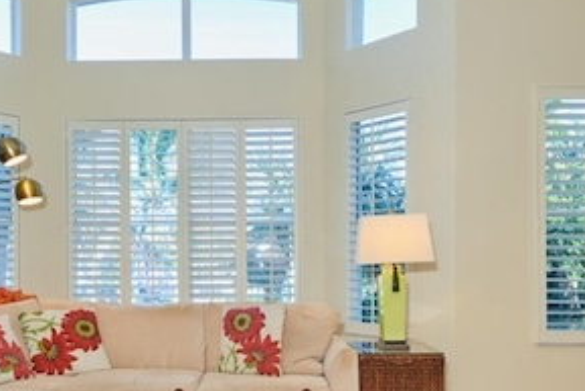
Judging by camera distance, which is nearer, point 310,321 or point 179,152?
point 310,321

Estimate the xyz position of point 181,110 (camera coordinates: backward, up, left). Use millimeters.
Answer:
(-5260, 670, 918)

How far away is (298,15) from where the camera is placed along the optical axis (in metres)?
5.40

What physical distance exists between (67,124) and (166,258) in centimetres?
136

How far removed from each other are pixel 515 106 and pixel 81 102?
3.35 meters

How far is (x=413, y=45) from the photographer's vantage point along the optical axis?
186 inches

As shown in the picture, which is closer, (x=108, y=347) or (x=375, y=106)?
(x=108, y=347)

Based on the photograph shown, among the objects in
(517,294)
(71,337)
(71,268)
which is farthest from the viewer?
(71,268)

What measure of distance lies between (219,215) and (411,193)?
1.60 metres

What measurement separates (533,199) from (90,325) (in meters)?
3.03

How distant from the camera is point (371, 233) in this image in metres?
3.85

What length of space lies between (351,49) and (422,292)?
1994mm

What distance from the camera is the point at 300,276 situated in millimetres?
5088

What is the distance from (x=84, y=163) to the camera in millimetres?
5217

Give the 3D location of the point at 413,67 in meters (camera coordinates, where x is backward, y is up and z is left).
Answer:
(-4.70, 0.89, -0.87)

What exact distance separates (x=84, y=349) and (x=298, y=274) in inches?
78.3

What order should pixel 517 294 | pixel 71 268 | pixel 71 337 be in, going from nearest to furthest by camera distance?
pixel 71 337 → pixel 517 294 → pixel 71 268

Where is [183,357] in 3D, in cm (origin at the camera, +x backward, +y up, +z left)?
(-375, -100, 68)

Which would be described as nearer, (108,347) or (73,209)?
(108,347)

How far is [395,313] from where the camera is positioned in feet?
12.7

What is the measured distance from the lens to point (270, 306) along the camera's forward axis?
3.86 metres

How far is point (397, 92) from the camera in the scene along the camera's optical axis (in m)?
4.76

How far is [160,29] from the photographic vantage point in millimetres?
5414
